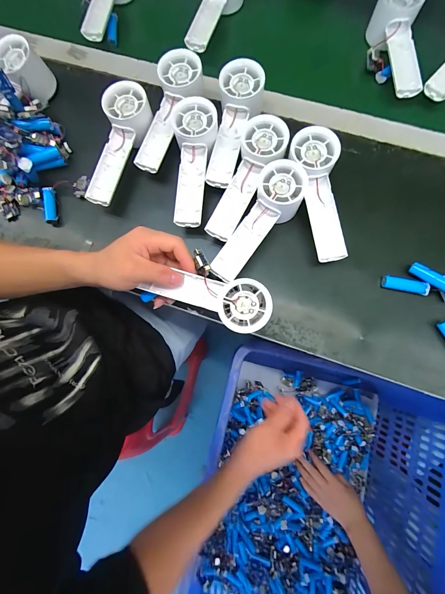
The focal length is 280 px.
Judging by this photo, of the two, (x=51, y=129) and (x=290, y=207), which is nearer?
(x=290, y=207)

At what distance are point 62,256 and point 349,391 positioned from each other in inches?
29.26

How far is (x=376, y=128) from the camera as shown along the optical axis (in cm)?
38.6

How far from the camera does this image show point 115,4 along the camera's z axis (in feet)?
1.543

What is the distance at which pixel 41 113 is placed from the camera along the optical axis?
0.396m

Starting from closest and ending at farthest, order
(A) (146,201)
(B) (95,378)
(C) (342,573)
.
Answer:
(A) (146,201) < (B) (95,378) < (C) (342,573)

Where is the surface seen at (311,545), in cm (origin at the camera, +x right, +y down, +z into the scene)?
(20.8, 57.9, 65.2)

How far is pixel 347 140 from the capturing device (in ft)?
1.259

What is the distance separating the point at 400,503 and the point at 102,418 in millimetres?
617

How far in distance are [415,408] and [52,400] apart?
2.207 ft

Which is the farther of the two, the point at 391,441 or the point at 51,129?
the point at 391,441

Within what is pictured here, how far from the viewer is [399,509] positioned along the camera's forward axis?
22.58 inches

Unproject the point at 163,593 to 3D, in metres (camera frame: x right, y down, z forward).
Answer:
(-0.066, 0.327, 0.308)

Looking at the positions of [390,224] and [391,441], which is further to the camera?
[391,441]

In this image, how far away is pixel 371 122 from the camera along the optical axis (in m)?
0.386

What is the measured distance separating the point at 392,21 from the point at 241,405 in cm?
76.4

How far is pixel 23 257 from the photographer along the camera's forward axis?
0.335m

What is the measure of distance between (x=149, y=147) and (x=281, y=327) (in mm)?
302

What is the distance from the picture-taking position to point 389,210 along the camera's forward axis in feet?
1.176

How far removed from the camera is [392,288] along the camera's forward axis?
0.344 meters

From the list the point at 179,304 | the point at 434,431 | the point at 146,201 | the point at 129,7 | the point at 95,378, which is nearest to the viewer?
the point at 179,304

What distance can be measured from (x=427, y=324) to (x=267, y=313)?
0.212 metres

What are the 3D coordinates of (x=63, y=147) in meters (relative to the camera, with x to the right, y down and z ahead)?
(-0.226, -0.212, 0.397)
